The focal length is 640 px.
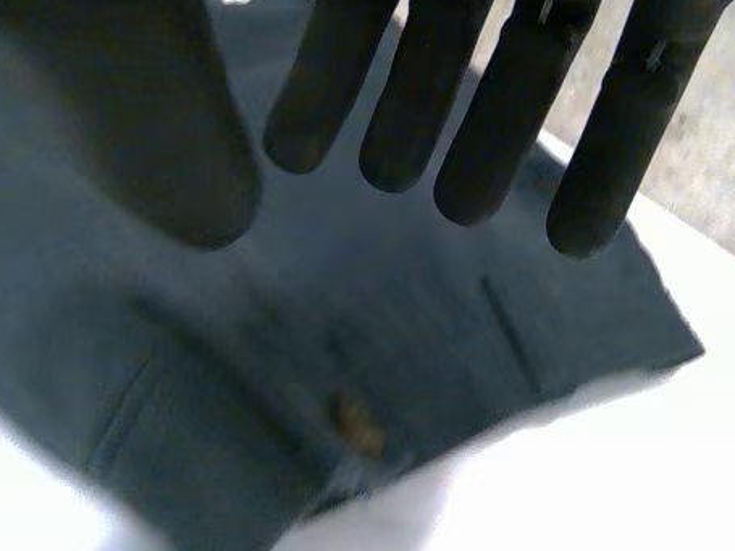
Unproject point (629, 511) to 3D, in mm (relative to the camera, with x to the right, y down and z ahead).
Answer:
(100, 90, 244)

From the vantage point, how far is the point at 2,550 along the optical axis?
162 millimetres

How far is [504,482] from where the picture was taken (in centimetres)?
23.5

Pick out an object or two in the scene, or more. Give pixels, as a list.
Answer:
- waistband button (356,424)

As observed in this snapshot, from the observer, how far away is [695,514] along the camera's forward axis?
257 millimetres

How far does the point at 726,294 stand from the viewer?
482 millimetres

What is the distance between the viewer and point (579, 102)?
59.9 cm

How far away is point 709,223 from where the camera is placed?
0.569 metres

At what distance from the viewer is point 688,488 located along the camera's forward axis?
26.5 centimetres

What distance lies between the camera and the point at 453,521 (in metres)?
0.217

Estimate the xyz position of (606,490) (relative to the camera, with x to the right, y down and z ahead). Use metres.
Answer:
(0.092, 0.083, 0.247)
